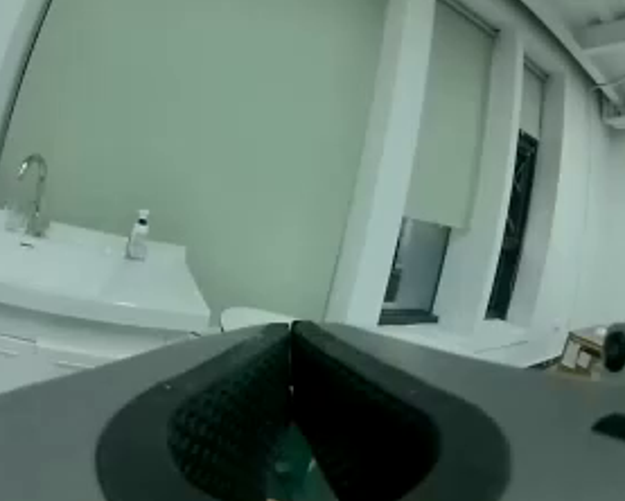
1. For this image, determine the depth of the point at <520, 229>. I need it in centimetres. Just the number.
263.4
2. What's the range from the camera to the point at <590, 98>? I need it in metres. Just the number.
2.553
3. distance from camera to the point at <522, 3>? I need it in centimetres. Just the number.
182.1
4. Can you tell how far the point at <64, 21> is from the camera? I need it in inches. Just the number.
34.1
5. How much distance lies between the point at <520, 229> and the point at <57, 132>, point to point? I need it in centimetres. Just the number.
312.7
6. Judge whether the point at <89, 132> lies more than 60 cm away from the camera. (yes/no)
Yes.
